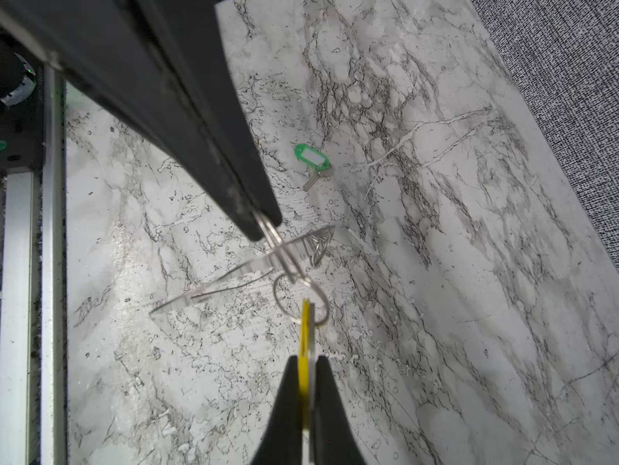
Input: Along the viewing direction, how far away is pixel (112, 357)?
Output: 0.242 meters
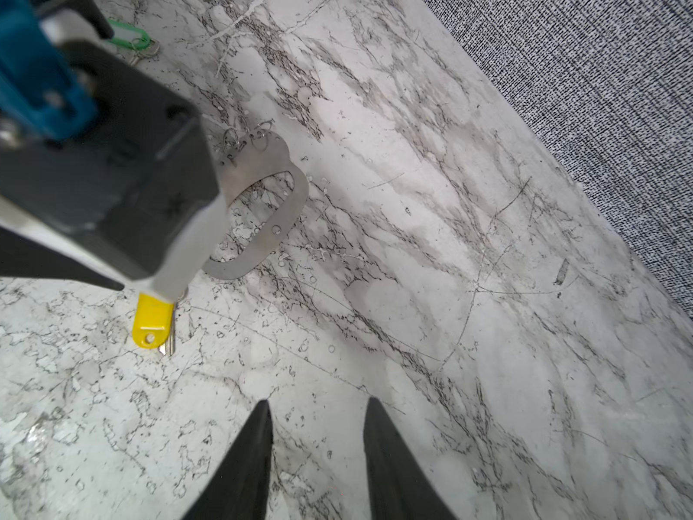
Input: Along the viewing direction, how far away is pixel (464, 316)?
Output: 0.292 meters
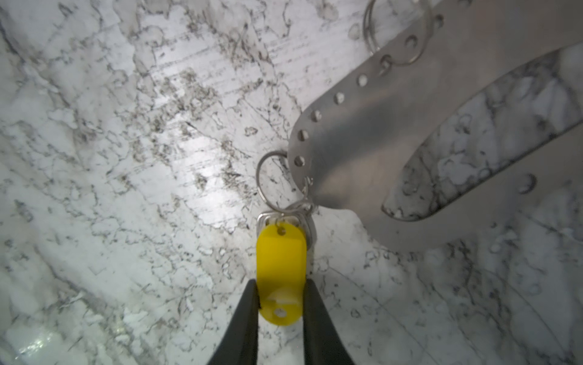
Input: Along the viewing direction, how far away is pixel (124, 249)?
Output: 0.101 meters
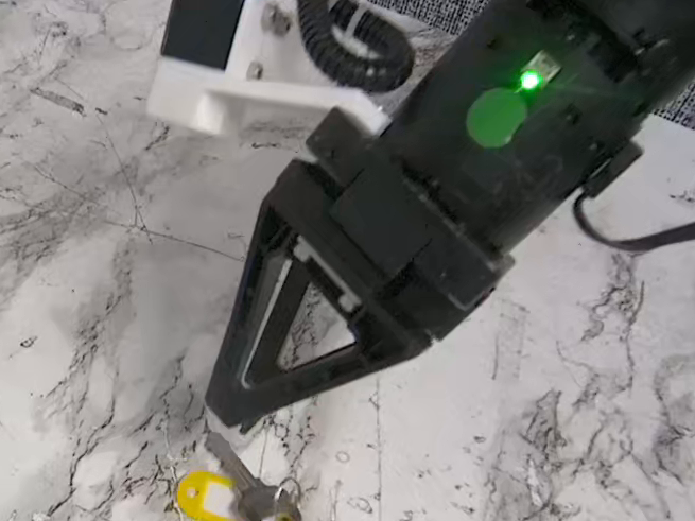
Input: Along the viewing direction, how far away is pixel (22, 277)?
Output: 0.342 meters
